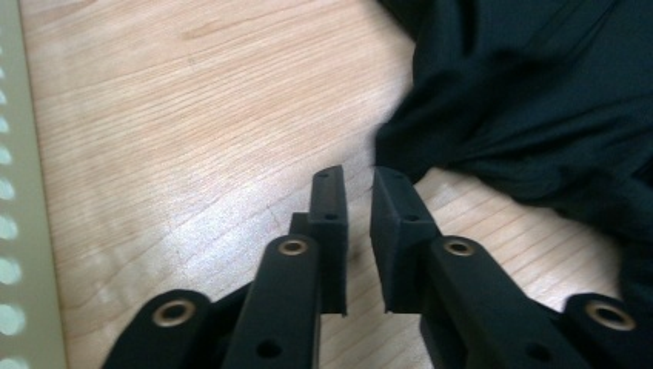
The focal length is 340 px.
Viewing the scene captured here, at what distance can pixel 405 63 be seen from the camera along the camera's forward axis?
155 mm

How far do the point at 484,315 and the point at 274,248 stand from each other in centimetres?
4.1

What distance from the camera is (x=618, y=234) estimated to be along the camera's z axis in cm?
11.7

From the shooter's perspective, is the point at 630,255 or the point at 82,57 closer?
the point at 630,255

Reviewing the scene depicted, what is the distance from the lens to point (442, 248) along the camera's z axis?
7.1cm

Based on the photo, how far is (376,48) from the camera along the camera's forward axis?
159 millimetres

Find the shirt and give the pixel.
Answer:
[532, 99]

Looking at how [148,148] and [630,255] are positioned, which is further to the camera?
[148,148]

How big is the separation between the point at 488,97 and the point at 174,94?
136 millimetres

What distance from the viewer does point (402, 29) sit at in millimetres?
164

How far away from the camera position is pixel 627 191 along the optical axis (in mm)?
113

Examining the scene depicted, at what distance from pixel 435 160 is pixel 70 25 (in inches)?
7.89

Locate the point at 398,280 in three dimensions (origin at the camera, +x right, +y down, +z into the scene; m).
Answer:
(0.017, 0.023, 0.078)

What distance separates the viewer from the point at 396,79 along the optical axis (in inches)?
5.95

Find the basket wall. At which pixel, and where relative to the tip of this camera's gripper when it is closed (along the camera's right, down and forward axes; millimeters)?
[16, 191], offset (-123, -5, 7)

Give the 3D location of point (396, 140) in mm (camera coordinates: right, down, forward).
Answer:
(25, -16, 122)

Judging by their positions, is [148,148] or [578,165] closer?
[578,165]

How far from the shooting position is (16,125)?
0.448ft

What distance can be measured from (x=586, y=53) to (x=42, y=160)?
235mm
